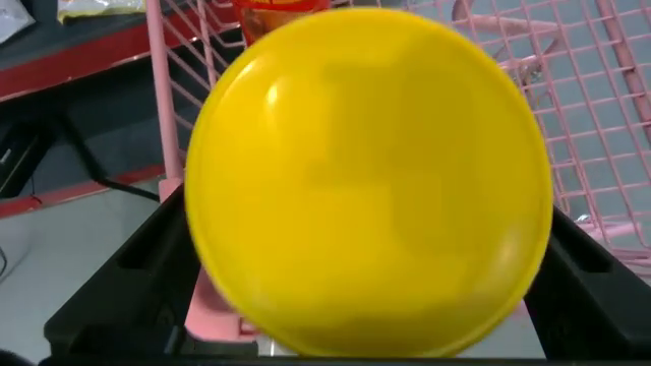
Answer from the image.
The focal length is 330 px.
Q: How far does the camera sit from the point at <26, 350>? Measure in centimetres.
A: 103.1 cm
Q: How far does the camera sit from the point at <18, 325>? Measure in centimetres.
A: 103.7 cm
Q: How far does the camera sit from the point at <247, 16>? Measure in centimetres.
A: 20.2 cm
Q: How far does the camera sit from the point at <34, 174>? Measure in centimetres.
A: 93.4 cm
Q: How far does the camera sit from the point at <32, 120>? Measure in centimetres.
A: 92.5 cm
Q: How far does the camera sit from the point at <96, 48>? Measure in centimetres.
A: 46.8 cm
